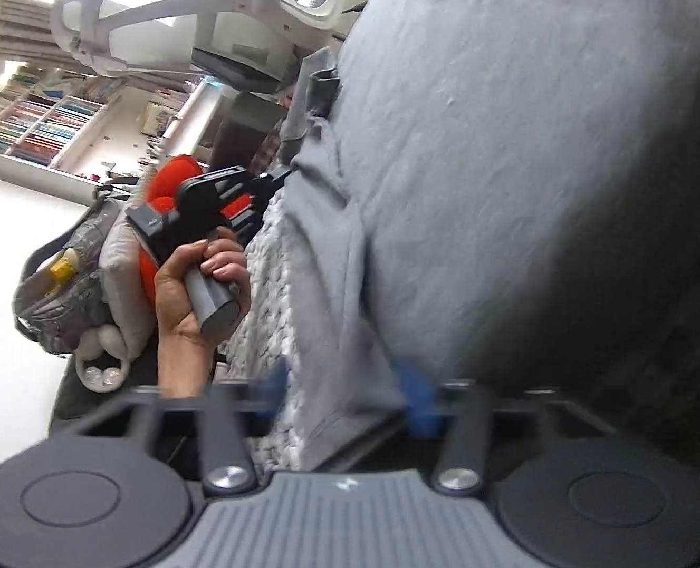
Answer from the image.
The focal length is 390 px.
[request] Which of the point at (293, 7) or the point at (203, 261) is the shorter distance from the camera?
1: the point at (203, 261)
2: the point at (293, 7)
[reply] 1
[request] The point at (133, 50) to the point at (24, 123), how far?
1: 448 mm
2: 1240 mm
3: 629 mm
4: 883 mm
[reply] 2
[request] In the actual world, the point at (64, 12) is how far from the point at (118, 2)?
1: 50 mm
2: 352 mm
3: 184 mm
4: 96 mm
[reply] 3
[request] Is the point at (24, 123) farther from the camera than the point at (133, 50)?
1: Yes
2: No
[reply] 1
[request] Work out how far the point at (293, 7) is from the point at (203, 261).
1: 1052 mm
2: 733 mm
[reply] 2
